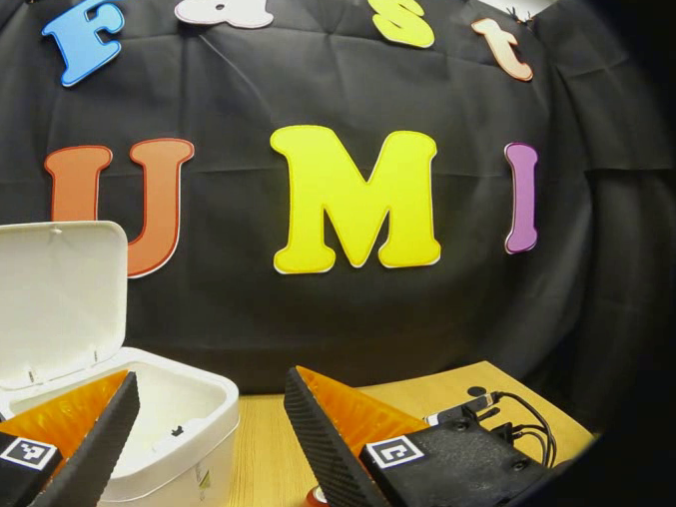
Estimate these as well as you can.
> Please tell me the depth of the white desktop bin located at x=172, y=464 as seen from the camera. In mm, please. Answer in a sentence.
It's 166 millimeters away.
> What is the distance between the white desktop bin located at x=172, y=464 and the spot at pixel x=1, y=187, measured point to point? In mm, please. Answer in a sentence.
The distance is about 663 millimeters.
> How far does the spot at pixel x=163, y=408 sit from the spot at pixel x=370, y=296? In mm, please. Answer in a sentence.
I get 423 millimeters.
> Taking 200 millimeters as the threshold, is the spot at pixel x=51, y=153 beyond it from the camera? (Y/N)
Y
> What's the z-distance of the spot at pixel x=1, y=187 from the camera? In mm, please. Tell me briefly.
349 millimeters or so.
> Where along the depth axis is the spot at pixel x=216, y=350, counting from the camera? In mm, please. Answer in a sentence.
The camera is 535 millimeters from the spot at pixel x=216, y=350.
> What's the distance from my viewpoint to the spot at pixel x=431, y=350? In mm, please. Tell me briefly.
Estimated at 716 millimeters.
